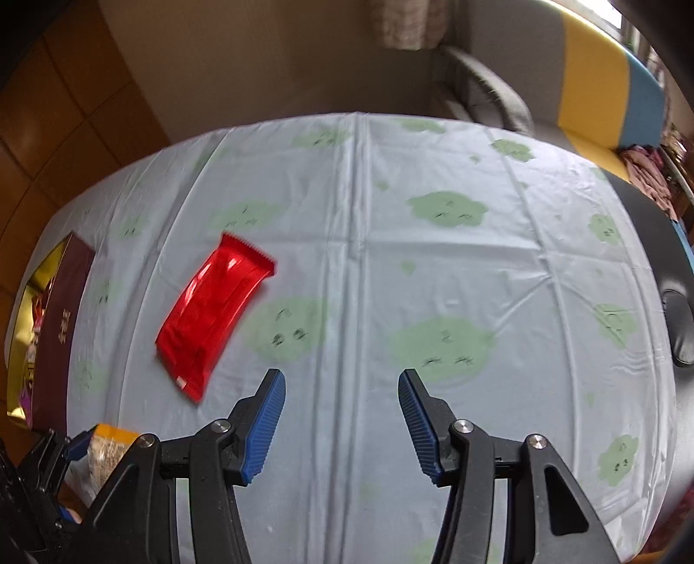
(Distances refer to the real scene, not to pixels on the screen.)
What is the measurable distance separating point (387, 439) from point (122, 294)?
0.281 m

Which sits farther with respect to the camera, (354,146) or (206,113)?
(206,113)

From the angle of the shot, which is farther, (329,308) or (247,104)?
(247,104)

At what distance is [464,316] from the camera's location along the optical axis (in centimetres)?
16.7

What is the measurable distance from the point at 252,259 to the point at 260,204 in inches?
2.77

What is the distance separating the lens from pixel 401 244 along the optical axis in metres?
0.195

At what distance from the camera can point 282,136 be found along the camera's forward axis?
277mm

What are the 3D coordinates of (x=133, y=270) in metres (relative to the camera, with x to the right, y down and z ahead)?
(-0.222, -0.036, 0.222)

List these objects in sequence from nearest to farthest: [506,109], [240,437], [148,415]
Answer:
[240,437], [148,415], [506,109]

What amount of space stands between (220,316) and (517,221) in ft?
0.837

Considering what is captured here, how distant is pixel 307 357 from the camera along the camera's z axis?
16.7cm

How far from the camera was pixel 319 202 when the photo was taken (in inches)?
8.68

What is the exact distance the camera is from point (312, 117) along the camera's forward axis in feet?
0.954

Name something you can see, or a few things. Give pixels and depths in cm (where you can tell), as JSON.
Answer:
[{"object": "tablecloth", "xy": [434, 269], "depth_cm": 18.4}, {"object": "red packet", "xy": [213, 313], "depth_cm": 16.9}, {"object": "clear-and-orange snack bag", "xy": [106, 451]}, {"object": "dark maroon box", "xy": [59, 330]}]

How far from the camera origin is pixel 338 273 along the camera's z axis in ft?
0.624

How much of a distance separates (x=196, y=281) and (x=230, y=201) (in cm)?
10.3

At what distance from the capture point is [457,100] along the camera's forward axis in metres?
0.657

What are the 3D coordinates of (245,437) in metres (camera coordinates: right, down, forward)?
(-0.030, 0.042, 0.072)
